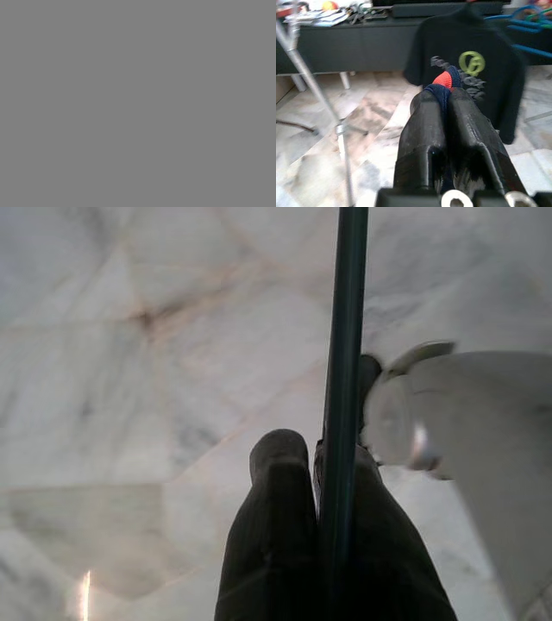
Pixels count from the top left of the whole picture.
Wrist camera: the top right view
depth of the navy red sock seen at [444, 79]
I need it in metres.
~0.096 metres
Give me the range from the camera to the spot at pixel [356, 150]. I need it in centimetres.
~101.8 centimetres
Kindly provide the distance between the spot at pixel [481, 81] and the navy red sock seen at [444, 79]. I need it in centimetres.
~43.6 centimetres
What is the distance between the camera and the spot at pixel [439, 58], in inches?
~22.0 inches
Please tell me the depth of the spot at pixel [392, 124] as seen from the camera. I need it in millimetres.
~1178 millimetres
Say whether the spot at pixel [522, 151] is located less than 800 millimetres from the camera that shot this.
no
